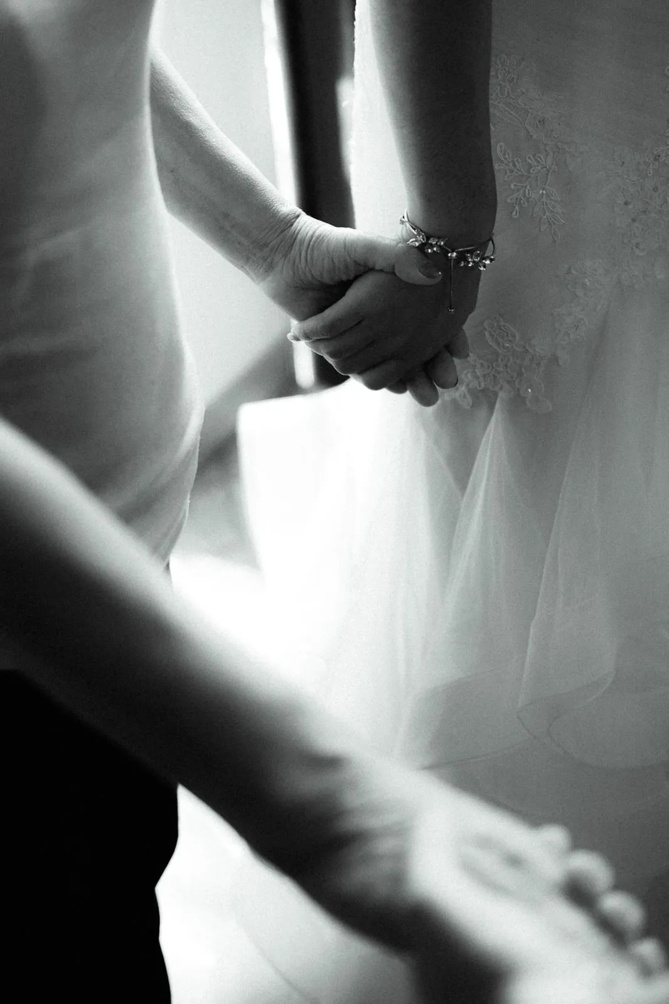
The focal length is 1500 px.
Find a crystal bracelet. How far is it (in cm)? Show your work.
Pixel: (451, 253)
Edge pixels: (400, 222), (485, 269)
Span in the image = sqrt((485 - 400)^2 + (269 - 222)^2) = 97 px
True span: about 6.0 cm
Depth = focal length * true span / span in the image = 1500 * 6.0 / 97 = 92.8 cm
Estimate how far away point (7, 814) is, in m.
0.739
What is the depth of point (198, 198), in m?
0.914
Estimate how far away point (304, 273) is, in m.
0.949
